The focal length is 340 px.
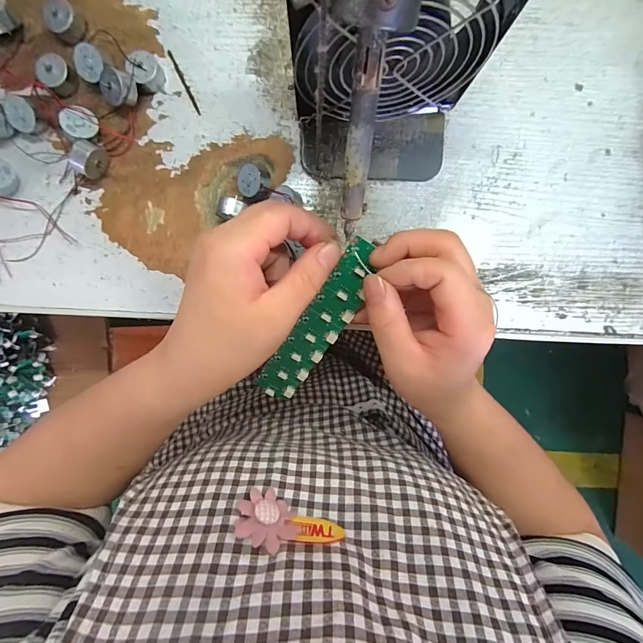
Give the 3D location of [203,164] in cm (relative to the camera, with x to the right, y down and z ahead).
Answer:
(-9.2, -12.4, 26.9)

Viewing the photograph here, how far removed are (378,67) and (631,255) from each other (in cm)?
26.8

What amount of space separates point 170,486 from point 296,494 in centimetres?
8.0

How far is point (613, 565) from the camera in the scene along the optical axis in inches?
9.73

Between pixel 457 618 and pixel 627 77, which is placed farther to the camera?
pixel 627 77

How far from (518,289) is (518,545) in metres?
0.181

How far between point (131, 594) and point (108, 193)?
0.267 meters

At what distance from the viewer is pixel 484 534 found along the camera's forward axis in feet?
0.711

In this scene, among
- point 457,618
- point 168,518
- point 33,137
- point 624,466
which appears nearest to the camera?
point 457,618

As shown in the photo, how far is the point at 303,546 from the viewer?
192 millimetres

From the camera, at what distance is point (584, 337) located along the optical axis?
28.1 cm

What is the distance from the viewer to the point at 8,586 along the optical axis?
0.178 metres

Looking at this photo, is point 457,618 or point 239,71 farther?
point 239,71

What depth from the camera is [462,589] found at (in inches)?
7.29

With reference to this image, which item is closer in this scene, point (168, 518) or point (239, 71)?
point (168, 518)

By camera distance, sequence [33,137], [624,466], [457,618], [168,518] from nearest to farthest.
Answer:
[457,618]
[168,518]
[33,137]
[624,466]

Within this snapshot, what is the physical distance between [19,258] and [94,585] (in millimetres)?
242

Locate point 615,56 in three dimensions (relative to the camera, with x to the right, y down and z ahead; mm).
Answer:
(230, -207, 268)

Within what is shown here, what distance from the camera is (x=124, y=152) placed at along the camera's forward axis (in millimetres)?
268

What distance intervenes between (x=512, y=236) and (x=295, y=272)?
192 mm

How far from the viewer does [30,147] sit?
0.263m

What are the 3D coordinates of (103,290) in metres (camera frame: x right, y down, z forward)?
(-0.173, -0.025, 0.273)

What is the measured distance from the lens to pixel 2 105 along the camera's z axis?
0.821 ft
